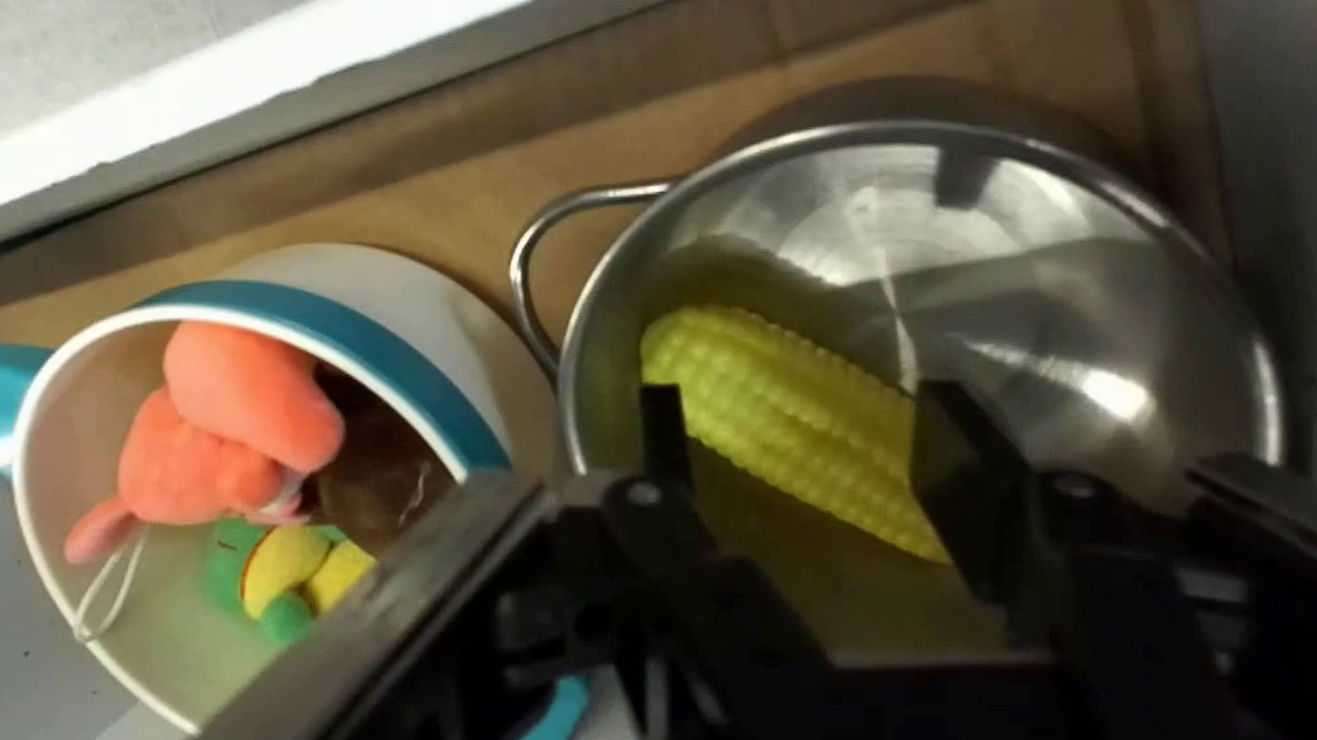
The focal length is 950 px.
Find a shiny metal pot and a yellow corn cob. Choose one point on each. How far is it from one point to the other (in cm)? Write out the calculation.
Shiny metal pot: at (1071, 302), depth ≈ 18.3 cm
Yellow corn cob: at (786, 414), depth ≈ 19.5 cm
Difference in the image plane ≈ 5.8 cm
Depth difference = 19.5 − 18.3 = 1.2 cm
Total distance = √(difference in the image plane² + depth difference²) = √(5.8² + 1.2²) = 5.9 cm
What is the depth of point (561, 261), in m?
0.230
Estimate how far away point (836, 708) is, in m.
0.077
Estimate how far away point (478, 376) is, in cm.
21.2
